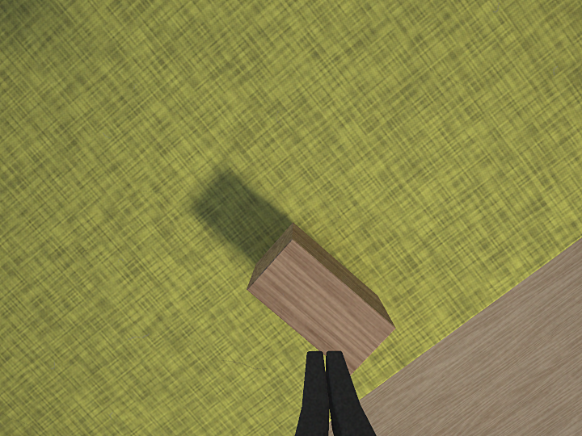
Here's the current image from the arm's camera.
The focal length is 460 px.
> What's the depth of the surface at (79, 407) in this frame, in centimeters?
Approximately 30.7 centimeters
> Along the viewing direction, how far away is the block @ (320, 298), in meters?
Approximately 0.236 meters
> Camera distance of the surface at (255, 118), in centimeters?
Approximately 27.9 centimeters
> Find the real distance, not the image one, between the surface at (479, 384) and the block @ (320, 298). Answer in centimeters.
Approximately 95.6 centimeters
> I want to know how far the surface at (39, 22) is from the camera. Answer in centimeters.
Approximately 27.2 centimeters
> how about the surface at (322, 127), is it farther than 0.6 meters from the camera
No
